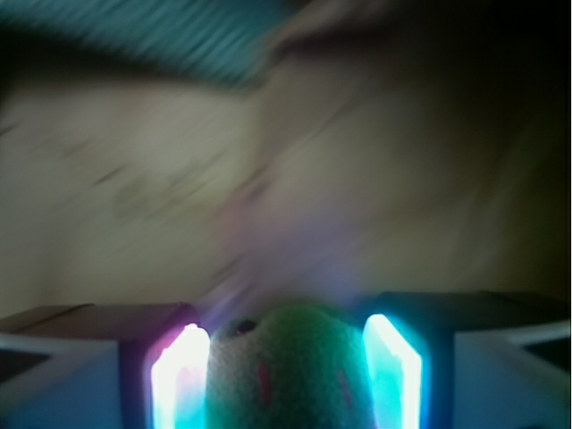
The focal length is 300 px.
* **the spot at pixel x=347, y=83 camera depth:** 9.3 centimetres
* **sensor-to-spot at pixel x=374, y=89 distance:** 9.3 centimetres
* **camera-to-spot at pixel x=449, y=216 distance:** 9.3 centimetres
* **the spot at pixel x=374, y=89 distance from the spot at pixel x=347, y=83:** 0.9 centimetres
